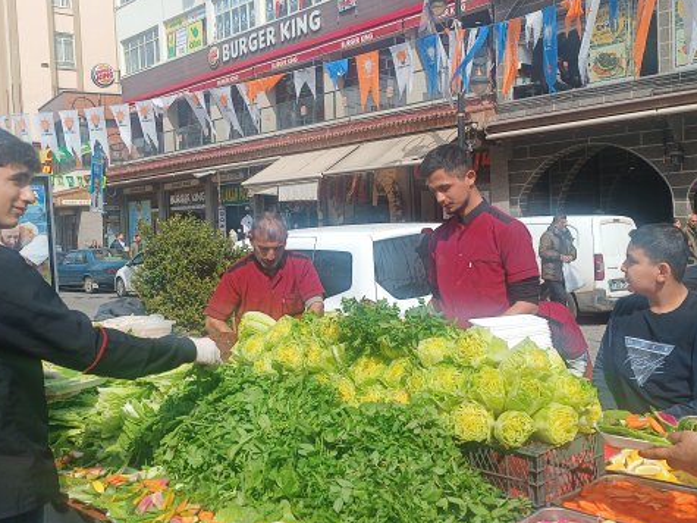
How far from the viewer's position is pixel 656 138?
16.4 m

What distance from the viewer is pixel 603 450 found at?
2768 millimetres

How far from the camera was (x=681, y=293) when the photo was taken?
3.62 m

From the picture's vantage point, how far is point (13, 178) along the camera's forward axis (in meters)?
2.59

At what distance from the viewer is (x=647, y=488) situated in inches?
101

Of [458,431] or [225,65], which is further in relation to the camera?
[225,65]

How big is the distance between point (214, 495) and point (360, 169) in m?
17.0

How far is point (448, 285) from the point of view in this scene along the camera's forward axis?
435 cm

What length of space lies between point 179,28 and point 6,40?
25.7 meters

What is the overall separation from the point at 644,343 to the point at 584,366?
3.28 ft

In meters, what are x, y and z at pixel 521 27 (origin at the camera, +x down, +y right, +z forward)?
(-5.04, 3.73, 16.24)

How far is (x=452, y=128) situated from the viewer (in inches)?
754

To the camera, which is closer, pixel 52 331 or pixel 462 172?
pixel 52 331

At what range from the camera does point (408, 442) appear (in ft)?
7.77

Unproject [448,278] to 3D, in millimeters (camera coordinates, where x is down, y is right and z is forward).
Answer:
(97, 576, 4337)

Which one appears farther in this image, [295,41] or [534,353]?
[295,41]

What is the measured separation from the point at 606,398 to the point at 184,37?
31.2 m

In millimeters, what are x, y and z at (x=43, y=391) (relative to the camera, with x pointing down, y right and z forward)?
(440, -1032, 2590)

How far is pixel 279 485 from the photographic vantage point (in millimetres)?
2467

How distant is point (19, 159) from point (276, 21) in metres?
25.9

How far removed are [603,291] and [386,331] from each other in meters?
11.6

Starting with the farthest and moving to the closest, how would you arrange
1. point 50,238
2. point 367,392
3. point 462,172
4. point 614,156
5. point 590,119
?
point 614,156
point 590,119
point 50,238
point 462,172
point 367,392

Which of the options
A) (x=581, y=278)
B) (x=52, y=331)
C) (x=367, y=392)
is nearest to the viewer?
(x=52, y=331)
